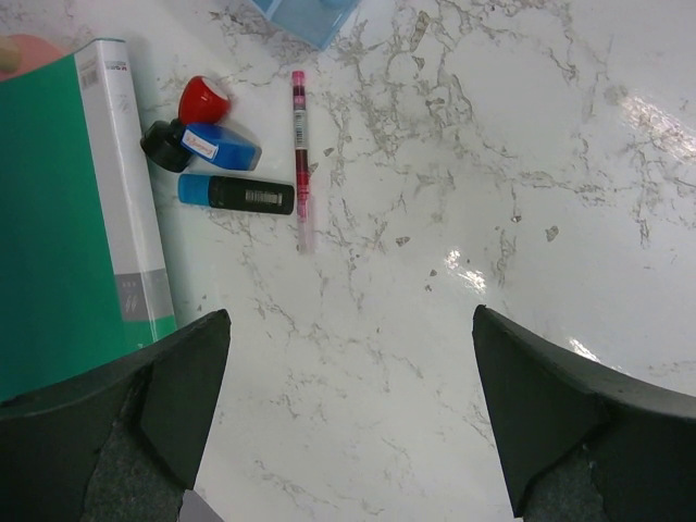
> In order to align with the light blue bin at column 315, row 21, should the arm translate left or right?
left
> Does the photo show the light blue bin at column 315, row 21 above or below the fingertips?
above
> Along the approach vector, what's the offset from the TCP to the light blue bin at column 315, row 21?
22.5 centimeters
